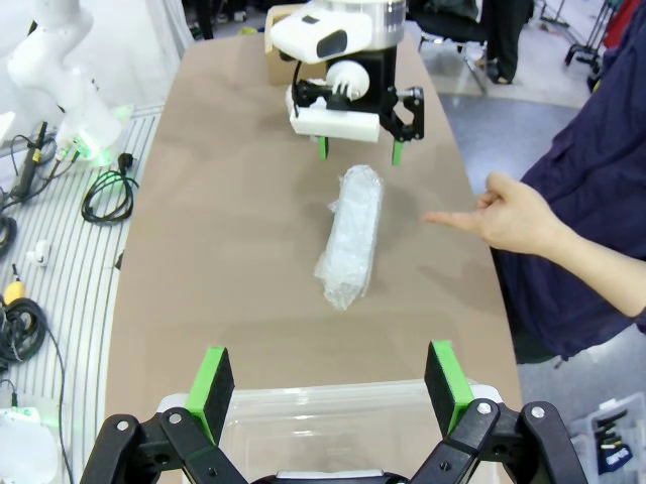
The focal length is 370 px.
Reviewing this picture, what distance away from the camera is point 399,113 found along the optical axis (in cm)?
68.9

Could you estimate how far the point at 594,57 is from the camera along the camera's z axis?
7.576 feet

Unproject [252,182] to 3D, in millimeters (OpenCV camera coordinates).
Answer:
(-121, -117, 616)

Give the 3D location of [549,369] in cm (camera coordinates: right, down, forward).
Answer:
(96.5, 51.1, 130.9)

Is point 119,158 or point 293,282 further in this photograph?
point 119,158

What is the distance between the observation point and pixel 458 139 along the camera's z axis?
1889mm

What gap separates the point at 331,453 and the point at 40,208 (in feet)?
3.03

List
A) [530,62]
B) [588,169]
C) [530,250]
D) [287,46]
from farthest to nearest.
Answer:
[530,62], [588,169], [530,250], [287,46]

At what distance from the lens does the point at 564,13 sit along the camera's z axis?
2855 mm

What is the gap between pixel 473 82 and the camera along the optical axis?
2.16 meters

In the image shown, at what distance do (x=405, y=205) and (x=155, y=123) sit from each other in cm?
71.6

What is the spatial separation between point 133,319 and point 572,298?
691 mm

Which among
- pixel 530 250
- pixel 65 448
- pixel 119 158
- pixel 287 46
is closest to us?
pixel 287 46

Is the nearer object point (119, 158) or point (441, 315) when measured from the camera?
point (441, 315)

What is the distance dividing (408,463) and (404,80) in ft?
2.41

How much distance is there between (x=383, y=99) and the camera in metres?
0.37

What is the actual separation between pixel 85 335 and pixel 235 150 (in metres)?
0.48

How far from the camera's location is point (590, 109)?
416mm

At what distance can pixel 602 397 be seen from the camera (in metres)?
1.22

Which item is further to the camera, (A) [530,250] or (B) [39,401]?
(B) [39,401]

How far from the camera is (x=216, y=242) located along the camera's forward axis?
0.56 meters

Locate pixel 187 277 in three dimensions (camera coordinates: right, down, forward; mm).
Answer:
(-208, 42, 535)

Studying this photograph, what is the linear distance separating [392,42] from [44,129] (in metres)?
1.05
